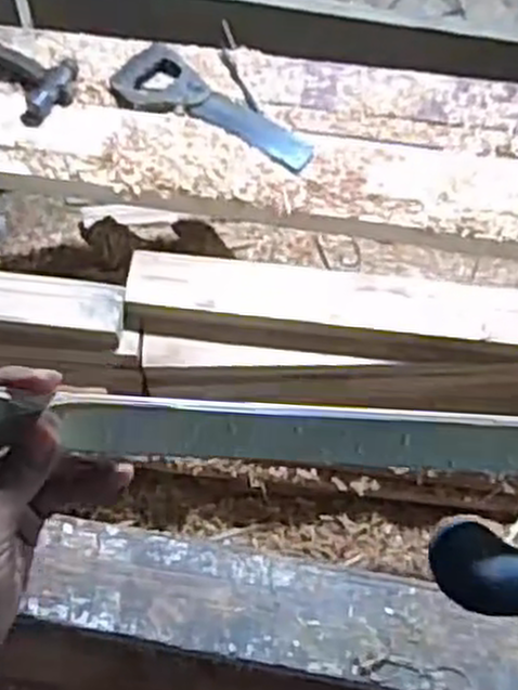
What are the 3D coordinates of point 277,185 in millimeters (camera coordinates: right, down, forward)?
(26, -224, 1258)

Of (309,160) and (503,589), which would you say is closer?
(503,589)

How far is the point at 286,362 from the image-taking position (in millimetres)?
1029

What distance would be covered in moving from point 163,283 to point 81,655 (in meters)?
0.766

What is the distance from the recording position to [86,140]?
1284 millimetres

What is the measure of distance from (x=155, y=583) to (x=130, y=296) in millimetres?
338

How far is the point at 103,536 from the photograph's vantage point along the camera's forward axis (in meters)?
1.000

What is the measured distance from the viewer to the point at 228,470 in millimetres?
1343

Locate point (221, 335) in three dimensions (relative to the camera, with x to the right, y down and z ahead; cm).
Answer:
(-4.5, -1.0, 101.7)

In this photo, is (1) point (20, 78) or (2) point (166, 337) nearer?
(2) point (166, 337)

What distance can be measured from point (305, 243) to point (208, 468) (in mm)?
576

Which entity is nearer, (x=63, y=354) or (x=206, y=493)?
(x=63, y=354)

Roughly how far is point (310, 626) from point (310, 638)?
0.046 feet

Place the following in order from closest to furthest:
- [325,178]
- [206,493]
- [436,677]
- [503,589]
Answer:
[503,589]
[436,677]
[325,178]
[206,493]

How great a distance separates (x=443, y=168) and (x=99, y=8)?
0.687 m

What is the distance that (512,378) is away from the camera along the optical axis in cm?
101.7

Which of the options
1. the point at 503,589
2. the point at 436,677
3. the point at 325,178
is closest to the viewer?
the point at 503,589

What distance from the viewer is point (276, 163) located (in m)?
1.268

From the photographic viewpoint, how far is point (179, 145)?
4.149 ft

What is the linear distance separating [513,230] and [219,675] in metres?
0.870

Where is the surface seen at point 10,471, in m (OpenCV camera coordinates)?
(-0.114, 0.058, 0.381)

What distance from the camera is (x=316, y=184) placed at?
4.152 feet

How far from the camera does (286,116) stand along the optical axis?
130.8 cm
